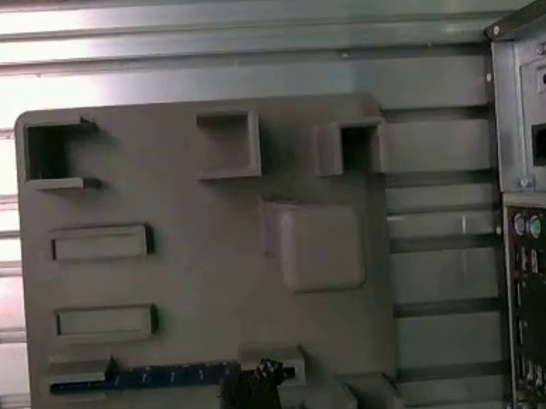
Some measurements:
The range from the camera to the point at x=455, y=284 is 35.9 cm.
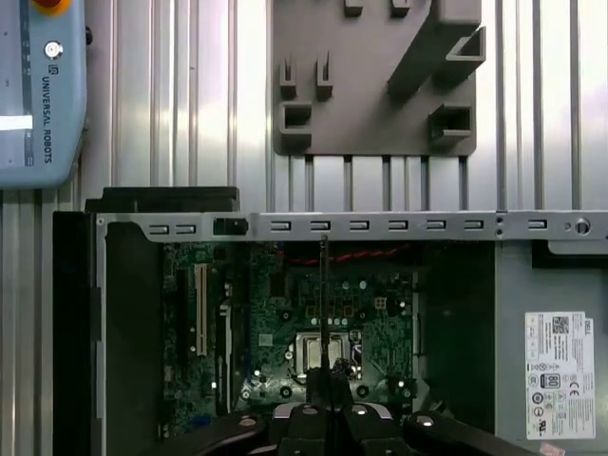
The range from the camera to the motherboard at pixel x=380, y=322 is 37.0 cm.
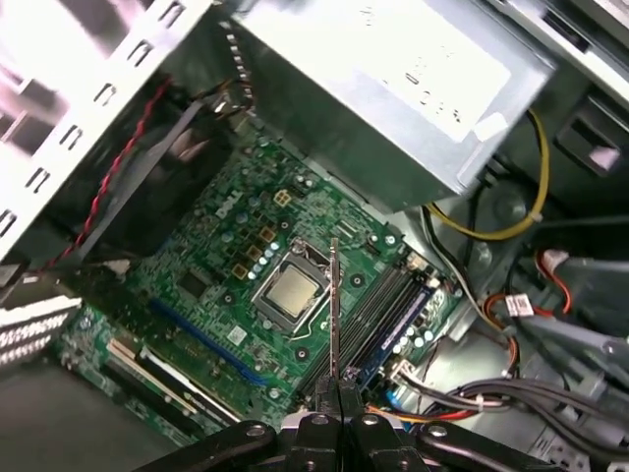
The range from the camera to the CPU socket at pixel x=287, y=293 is 31.3 cm.
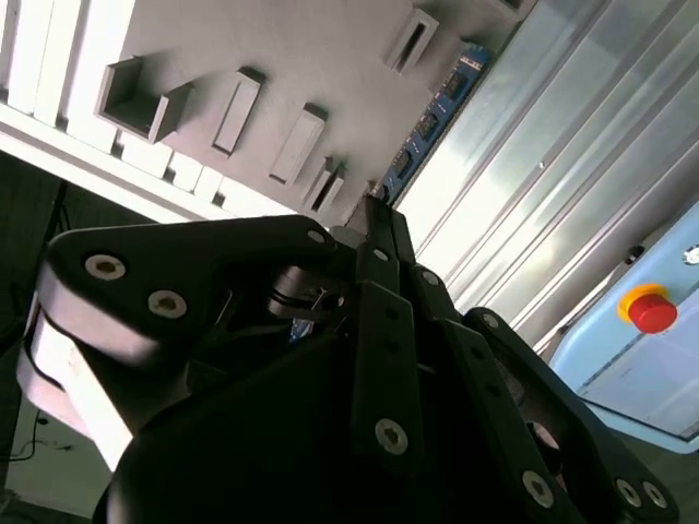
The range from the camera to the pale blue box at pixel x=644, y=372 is 37.5 cm.
